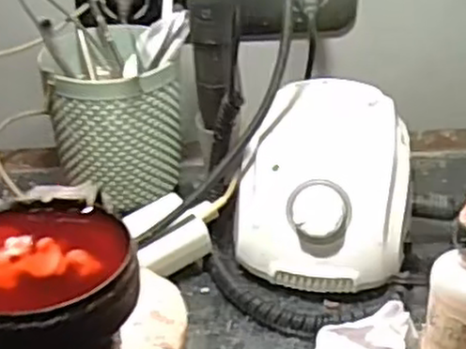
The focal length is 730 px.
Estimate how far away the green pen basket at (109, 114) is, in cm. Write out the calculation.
Opposite edges: (120, 24), (120, 213)
Physical span: about 13.7 cm
Apparent span = 213 - 24 = 189 px
Distance from the camera = focal length * physical span / apparent span = 730 * 13.7 / 189 = 52.9 cm
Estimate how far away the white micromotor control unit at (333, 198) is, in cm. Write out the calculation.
Opposite edges: (323, 77), (323, 293)
Physical span: about 13.9 cm
Apparent span = 293 - 77 = 216 px
Distance from the camera = focal length * physical span / apparent span = 730 * 13.9 / 216 = 47.0 cm
